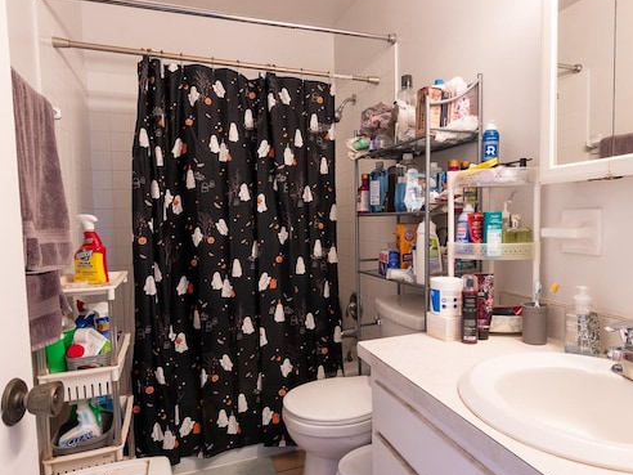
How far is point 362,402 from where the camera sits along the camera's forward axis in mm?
1456

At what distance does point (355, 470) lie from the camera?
49.7 inches

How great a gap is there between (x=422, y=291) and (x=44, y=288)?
129cm

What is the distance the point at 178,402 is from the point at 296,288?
74 centimetres

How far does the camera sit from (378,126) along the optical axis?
5.32ft

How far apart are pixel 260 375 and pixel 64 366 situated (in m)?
0.89

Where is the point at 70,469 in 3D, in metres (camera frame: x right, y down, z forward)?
(-0.77, 0.73, 1.28)

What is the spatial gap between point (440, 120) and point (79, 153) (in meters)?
1.70

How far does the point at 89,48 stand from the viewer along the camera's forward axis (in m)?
1.70

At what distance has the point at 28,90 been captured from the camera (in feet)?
3.51

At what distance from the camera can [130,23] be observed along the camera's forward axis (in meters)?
2.30

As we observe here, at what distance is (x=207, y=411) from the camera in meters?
1.88

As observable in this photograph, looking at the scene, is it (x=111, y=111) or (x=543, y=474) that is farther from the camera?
(x=111, y=111)

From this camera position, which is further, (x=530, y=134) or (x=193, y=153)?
(x=193, y=153)

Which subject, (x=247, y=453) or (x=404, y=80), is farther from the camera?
(x=247, y=453)

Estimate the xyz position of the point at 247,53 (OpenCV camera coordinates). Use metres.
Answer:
(-0.42, -1.14, 2.49)

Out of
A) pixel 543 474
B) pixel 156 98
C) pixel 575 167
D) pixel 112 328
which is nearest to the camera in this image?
pixel 543 474

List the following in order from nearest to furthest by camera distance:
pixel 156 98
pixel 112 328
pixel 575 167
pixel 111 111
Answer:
pixel 575 167 < pixel 112 328 < pixel 156 98 < pixel 111 111

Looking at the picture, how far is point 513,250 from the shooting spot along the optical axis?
1.09 meters

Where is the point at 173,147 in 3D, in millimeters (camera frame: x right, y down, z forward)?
(-632, -400, 1800)

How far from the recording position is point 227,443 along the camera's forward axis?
1.89 m

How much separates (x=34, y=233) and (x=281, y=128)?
1161 mm

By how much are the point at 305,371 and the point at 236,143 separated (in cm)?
117
